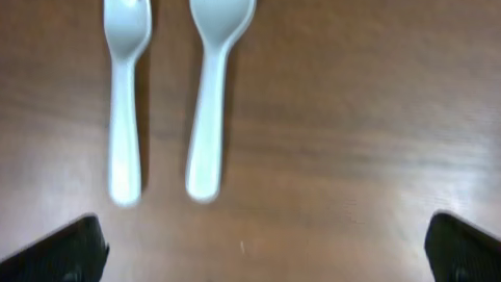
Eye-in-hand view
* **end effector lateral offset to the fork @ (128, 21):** 0.08 metres to the left.
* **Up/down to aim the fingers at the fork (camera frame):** Up.
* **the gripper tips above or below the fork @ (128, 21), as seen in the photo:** Below.
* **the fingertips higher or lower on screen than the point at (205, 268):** Higher.
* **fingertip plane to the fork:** 0.11 metres.
